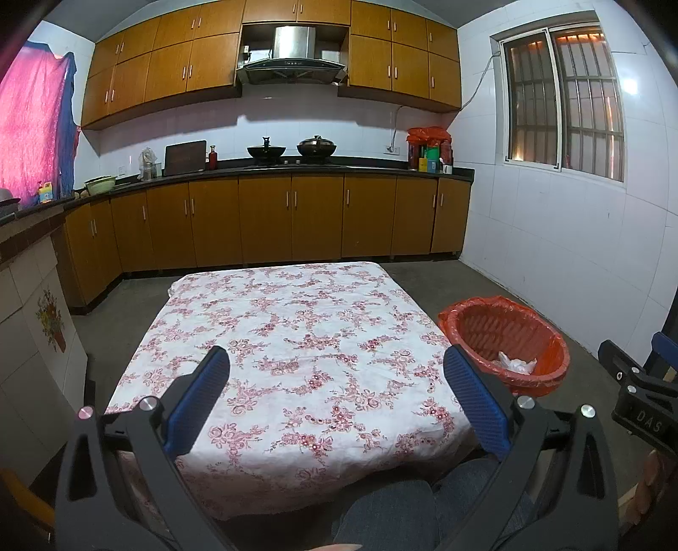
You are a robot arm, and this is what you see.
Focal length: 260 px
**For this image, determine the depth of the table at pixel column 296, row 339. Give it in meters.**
0.42 m

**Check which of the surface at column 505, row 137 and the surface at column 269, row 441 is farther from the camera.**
The surface at column 505, row 137

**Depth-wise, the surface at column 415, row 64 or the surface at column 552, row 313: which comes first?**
The surface at column 552, row 313

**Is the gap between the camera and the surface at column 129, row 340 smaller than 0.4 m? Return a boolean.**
False

